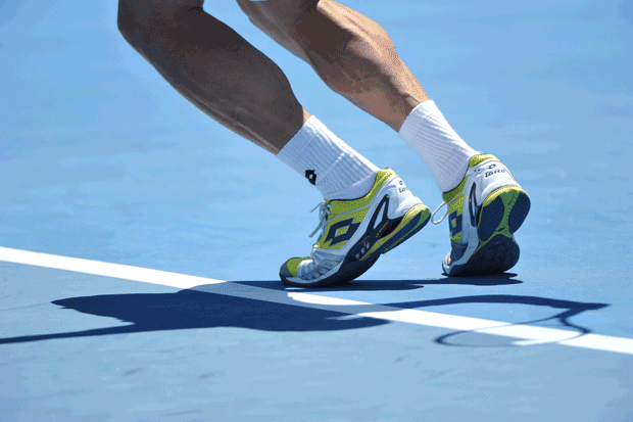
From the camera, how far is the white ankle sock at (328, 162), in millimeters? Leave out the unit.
1998

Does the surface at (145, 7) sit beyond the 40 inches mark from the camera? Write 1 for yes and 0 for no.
1

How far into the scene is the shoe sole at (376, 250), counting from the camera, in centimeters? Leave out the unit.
198.1

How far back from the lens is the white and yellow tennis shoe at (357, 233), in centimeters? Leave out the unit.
196.2

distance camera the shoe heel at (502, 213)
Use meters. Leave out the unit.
1.985

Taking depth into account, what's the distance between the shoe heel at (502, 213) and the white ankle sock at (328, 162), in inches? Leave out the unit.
12.5

